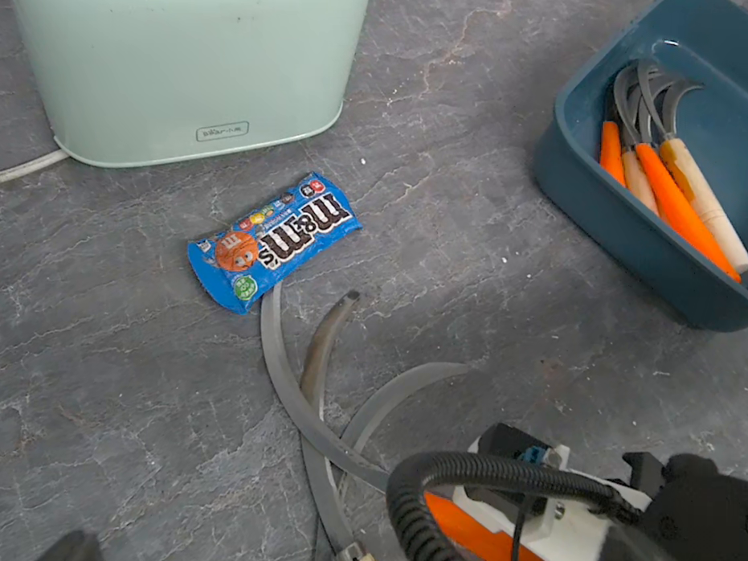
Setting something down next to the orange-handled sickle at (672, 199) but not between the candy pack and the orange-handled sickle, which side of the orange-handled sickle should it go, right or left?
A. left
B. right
B

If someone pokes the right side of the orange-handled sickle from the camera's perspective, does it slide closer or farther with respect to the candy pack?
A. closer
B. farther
A

